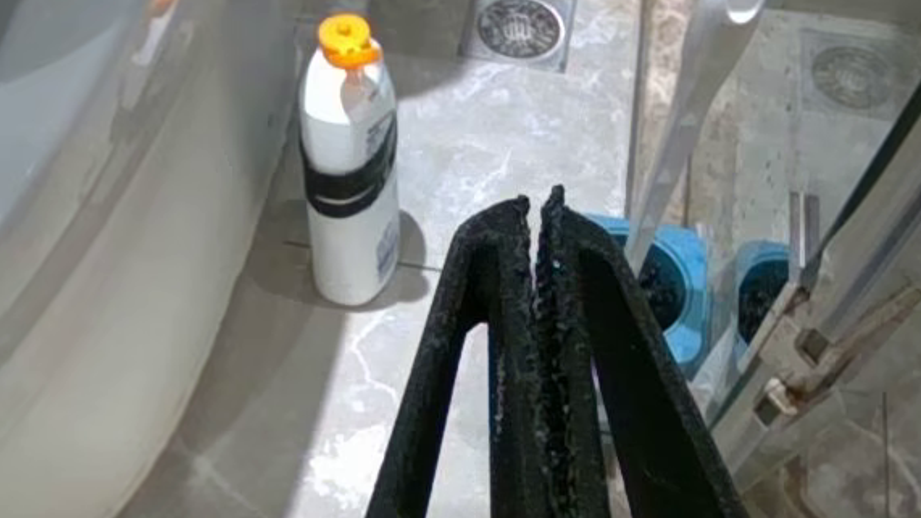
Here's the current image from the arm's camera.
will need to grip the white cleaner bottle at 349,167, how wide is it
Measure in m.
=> roughly 0.059 m
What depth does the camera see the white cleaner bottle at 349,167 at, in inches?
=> roughly 25.0 in
